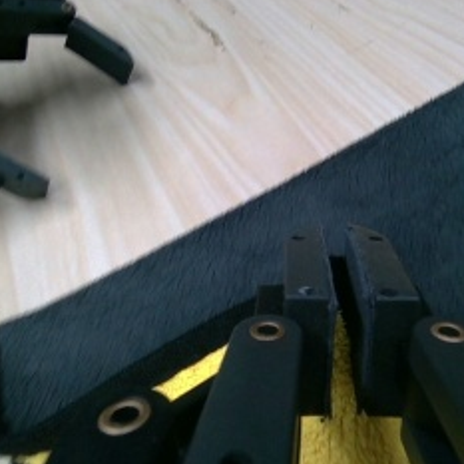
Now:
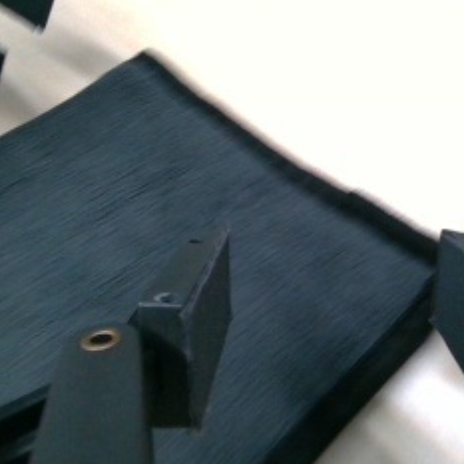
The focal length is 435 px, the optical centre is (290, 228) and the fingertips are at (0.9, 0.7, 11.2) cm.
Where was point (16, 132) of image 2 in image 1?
[447, 98]
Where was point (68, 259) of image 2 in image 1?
out of view
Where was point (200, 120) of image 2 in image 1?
out of view
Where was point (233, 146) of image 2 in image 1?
out of view
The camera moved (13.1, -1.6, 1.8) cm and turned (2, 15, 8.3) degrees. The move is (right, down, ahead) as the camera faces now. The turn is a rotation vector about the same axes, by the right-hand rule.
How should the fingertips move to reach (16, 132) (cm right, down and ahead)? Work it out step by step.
Match in image 1: (447, 98)
Lens distortion: small
Without the rotation = (447, 98) rotated by (-2, -15, -8.3) degrees = (309, 109)
Shift in x = 309 - 16 = 293 px
Pixels from centre = 309 - 290 = 19 px
Depth = (focal length * move right - pixels from centre * move ahead) / shift = (435 * 13.1 - 19 * 1.8) / 293 = (5698.5 - 34.2) / 293 = 5664.3 / 293 = 19.3 cm
Right of the camera = (x - centre x) * depth / focal length = (16 - 290) * 19.3 / 435 = -12.2 cm
Down from the camera = (y - centre y) * depth / focal length = (132 - 228) * 19.3 / 435 = -4.3 cm
From the fingertips = (right, down, depth) - fingertips = (-12.2, -4.3, 19.3) - (0.9, 0.7, 11.2) = (-13.1, -5.0, 8.1) cm
Between the fingers? no
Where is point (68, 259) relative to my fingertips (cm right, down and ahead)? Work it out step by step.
Match in image 1: out of view, so can't triangulate
Estimated depth: about 16.0 cm
Right of the camera = (x - centre x) * depth / focal length = (68 - 290) * 16.0 / 435 = -8.2 cm
Down from the camera = (y - centre y) * depth / focal length = (259 - 228) * 16.0 / 435 = 1.1 cm
From the fingertips = (right, down, depth) - fingertips = (-8.2, 1.1, 16.0) - (0.9, 0.7, 11.2) = (-9.1, 0.4, 4.8) cm
Between the fingers? no
